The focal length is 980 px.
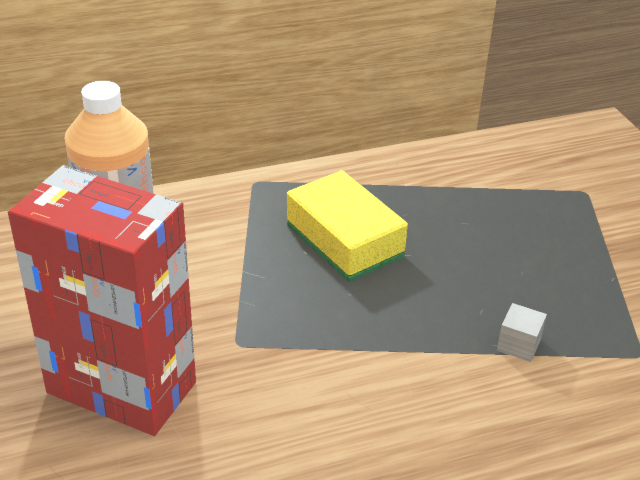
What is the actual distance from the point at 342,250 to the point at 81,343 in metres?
0.24

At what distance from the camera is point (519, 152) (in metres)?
0.98

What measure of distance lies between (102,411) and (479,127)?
6.263 feet

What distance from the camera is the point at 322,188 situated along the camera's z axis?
861 millimetres

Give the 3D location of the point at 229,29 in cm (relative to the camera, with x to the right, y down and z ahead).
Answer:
(-10.9, -25.3, 118.1)

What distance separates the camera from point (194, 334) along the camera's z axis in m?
0.77

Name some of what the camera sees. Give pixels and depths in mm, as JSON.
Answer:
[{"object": "cube", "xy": [521, 332], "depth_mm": 744}]

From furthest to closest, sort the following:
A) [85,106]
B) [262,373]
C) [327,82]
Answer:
[327,82] → [85,106] → [262,373]

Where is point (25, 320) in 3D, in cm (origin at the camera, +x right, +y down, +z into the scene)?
(-23.2, 6.3, 77.6)

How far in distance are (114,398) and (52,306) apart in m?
0.08

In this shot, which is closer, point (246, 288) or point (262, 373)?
point (262, 373)

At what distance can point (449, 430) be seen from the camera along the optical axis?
27.64 inches

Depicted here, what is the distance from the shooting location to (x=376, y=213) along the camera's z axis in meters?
0.83

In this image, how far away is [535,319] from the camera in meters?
0.75

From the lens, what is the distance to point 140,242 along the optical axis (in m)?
0.59

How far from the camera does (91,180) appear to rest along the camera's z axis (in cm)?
64.0

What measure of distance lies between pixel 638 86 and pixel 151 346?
90.35 inches

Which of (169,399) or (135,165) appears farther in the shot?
(135,165)
